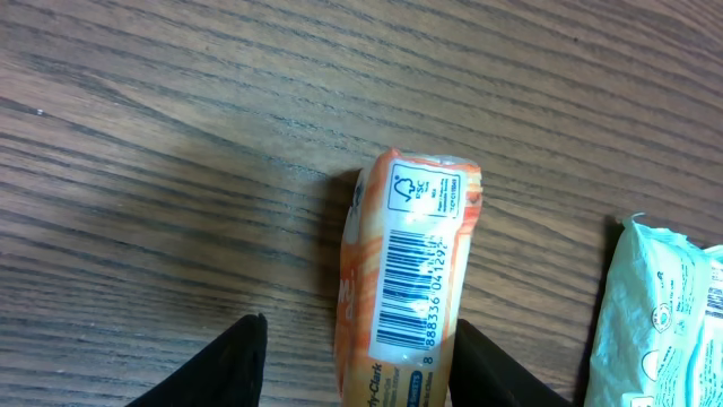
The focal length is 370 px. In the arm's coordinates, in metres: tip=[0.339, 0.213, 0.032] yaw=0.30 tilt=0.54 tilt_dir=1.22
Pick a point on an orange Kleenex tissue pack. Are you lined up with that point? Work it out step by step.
Orange Kleenex tissue pack: at (415, 208)
Spot straight below the gripper: (357, 336)
Offset right in the picture ≈ 0.007 m
Offset up in the picture ≈ 0.033 m
Picture right, in the arm's axes = (cos(yaw), sin(yaw)) = (cos(0.30), sin(0.30)) = (0.955, 0.296)
Picture up, in the arm's axes = (-sin(yaw), cos(yaw)) = (-0.296, 0.955)
Move = offset right × picture right + offset up × picture up = 0.007 × (0.955, 0.296) + 0.033 × (-0.296, 0.955) = (-0.003, 0.034) m
Target = tip + move = (0.339, 0.213) + (-0.003, 0.034) = (0.336, 0.247) m
Distance to move = √((-0.003)² + 0.034²) = 0.034 m
Lined up (within 0.02 m)? 0.034 ≥ 0.02, so no
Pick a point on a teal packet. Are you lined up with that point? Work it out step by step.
Teal packet: at (659, 276)
Spot straight below the gripper: (357, 336)
Offset right in the picture ≈ 0.141 m
Offset up in the picture ≈ 0.003 m
Picture right, in the arm's axes = (cos(yaw), sin(yaw)) = (cos(0.30), sin(0.30)) = (0.955, 0.296)
Picture up, in the arm's axes = (-sin(yaw), cos(yaw)) = (-0.296, 0.955)
Move = offset right × picture right + offset up × picture up = 0.141 × (0.955, 0.296) + 0.003 × (-0.296, 0.955) = (0.134, 0.045) m
Target = tip + move = (0.339, 0.213) + (0.134, 0.045) = (0.473, 0.258) m
Distance to move = √(0.134² + 0.045²) = 0.141 m
Lined up (within 0.02 m)? 0.141 ≥ 0.02, so no
